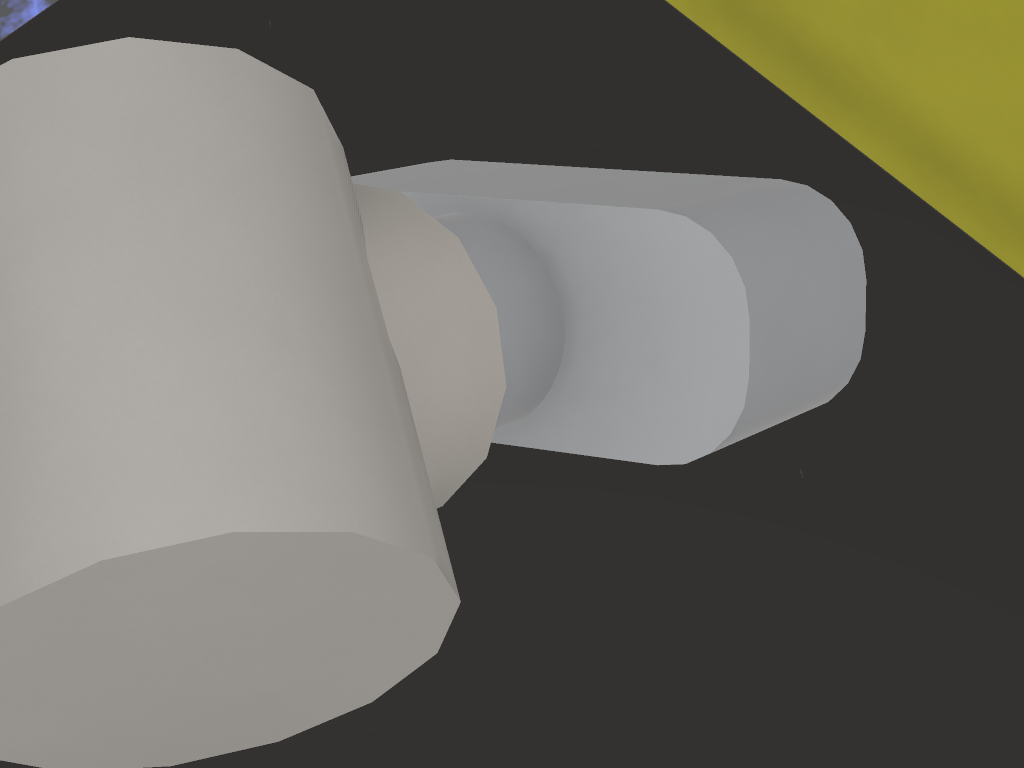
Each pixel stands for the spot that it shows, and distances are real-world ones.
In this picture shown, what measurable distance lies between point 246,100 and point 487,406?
88 millimetres

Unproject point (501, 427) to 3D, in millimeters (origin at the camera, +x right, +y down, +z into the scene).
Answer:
(-2, 10, 544)

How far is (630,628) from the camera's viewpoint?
3.399 ft

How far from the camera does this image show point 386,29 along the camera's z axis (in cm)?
120.1

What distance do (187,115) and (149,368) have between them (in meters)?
0.058

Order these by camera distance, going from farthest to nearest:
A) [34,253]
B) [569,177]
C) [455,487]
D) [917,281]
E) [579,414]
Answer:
1. [917,281]
2. [569,177]
3. [579,414]
4. [455,487]
5. [34,253]

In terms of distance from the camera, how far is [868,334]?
1.114 metres

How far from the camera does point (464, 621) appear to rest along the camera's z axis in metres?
1.036

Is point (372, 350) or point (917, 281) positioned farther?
point (917, 281)

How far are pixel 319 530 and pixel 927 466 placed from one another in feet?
2.347

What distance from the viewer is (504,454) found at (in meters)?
1.078

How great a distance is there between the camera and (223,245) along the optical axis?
1.398 feet

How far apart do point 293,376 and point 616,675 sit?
0.627 m

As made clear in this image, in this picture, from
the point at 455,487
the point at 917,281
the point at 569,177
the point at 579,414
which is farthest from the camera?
the point at 917,281

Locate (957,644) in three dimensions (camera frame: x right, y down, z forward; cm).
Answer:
(19.8, 11.6, 103.5)

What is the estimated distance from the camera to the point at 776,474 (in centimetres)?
107.6

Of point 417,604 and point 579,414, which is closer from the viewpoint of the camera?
point 417,604

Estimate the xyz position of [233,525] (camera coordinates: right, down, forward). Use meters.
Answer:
(-0.047, 0.024, 0.393)

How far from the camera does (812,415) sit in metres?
1.092

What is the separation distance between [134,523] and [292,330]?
0.165 ft

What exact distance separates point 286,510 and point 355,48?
819 mm

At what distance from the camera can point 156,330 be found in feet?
1.352
